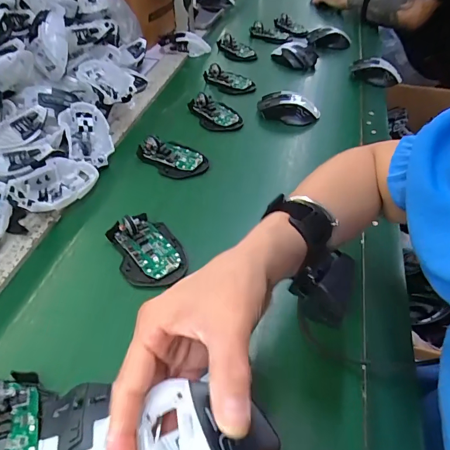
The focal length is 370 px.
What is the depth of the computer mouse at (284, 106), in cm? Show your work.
Edges: (258, 101), (320, 117)
Actual size ~ 11.7 cm
Size in the image = sqrt((320 - 258)**2 + (117 - 101)**2) = 64 px
Distance from the camera = focal length * actual size / size in the image = 370 * 11.7 / 64 = 67.6 cm
